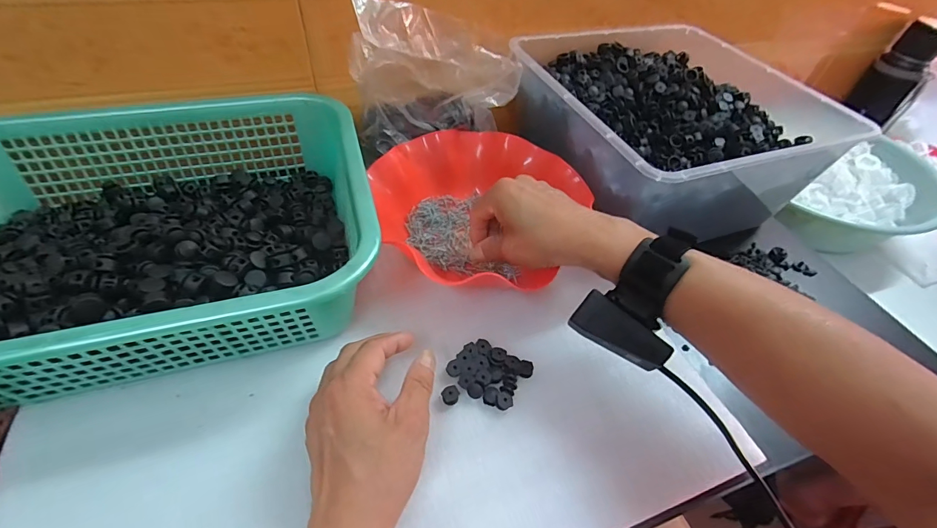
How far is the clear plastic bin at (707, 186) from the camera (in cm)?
52.2
